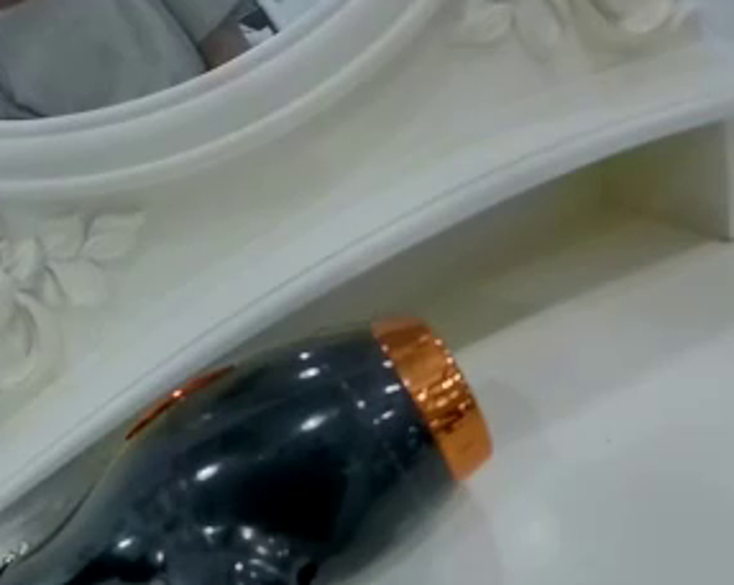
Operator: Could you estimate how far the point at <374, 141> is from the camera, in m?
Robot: 0.242 m
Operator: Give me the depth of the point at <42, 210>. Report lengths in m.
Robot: 0.199 m
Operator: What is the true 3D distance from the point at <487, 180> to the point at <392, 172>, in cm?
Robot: 9.0 cm
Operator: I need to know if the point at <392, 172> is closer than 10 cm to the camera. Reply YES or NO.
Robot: NO
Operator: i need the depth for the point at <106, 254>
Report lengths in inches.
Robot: 8.7 in
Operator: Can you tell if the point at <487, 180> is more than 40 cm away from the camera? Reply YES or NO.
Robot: NO
